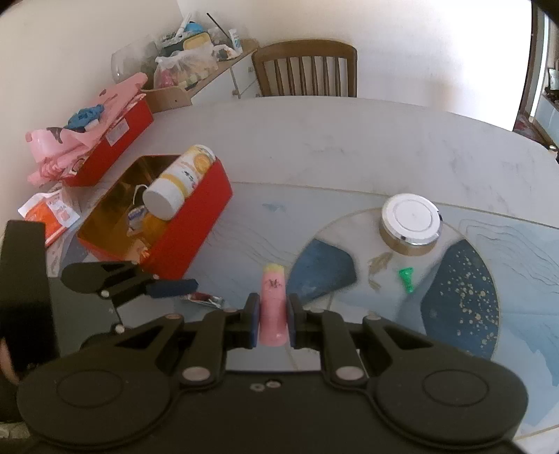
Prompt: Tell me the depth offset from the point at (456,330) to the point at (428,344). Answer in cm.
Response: About -13.4 cm.

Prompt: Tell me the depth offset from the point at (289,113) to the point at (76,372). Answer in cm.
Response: About -44.9 cm.

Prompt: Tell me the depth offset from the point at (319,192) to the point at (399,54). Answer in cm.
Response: About 45.9 cm.

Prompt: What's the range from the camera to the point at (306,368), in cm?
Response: About 21.5 cm.

